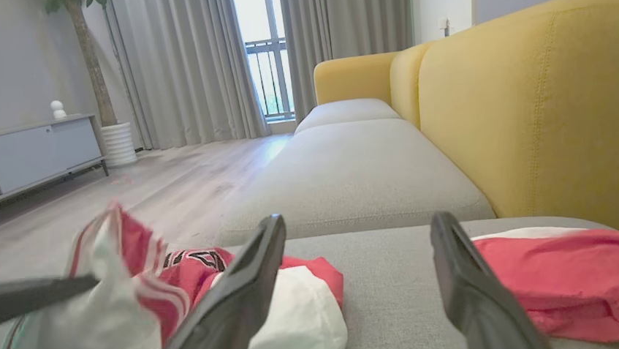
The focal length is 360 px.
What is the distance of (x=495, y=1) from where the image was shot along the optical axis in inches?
55.35

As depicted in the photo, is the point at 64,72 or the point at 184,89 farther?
the point at 184,89

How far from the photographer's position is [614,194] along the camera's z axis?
1.763 feet

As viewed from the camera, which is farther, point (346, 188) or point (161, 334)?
point (346, 188)

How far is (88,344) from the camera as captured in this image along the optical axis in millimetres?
238

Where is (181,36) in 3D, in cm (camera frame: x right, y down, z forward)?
(-125.0, -136.1, 378.8)

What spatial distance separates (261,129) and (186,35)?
1148mm

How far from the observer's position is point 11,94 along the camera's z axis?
270.5 centimetres

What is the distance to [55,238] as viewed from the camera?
182.7cm

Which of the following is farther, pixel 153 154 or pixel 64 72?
pixel 153 154

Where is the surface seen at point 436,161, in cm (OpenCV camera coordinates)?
(31.3, -3.3, 86.1)

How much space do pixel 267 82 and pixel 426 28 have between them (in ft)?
5.873

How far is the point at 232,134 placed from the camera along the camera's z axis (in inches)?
157.34

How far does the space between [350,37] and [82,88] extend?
95.88 inches

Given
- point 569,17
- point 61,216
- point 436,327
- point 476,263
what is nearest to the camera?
point 476,263

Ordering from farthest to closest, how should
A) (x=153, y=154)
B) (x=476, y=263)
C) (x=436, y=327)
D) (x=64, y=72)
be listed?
1. (x=153, y=154)
2. (x=64, y=72)
3. (x=436, y=327)
4. (x=476, y=263)

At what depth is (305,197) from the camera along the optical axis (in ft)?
2.406

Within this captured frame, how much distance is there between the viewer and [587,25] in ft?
1.629

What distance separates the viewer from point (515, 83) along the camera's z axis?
22.89 inches

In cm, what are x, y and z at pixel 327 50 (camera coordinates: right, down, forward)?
(18.7, -122.2, 361.8)

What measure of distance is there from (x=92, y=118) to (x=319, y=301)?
3.232 meters

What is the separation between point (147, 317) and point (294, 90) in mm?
3644

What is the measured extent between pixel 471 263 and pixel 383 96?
2.774 m
